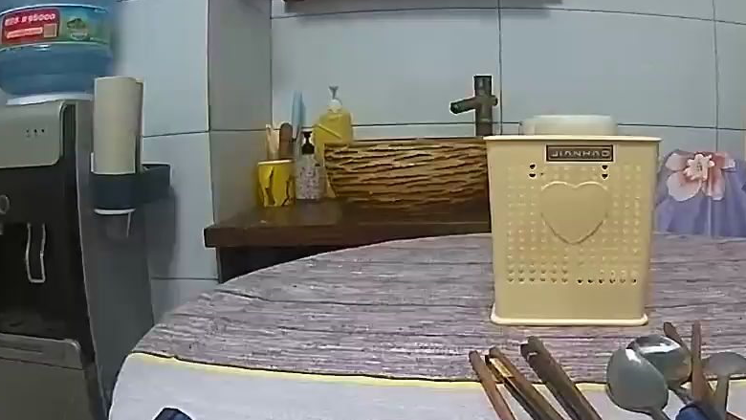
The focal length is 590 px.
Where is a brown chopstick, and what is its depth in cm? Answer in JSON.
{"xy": [479, 366], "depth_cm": 38.9}
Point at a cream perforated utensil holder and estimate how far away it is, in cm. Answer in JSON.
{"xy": [569, 202], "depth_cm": 45.7}
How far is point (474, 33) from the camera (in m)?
1.431
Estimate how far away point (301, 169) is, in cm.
135.8
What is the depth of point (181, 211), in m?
1.122
